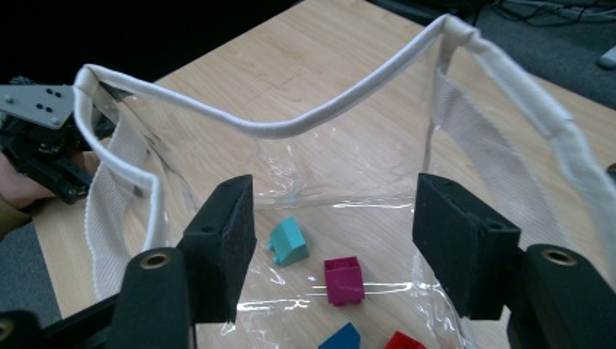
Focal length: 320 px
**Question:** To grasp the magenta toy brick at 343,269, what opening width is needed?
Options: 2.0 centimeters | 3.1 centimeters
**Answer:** 3.1 centimeters

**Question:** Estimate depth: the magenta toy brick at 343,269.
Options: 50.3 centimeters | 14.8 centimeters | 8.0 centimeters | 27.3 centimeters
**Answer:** 27.3 centimeters

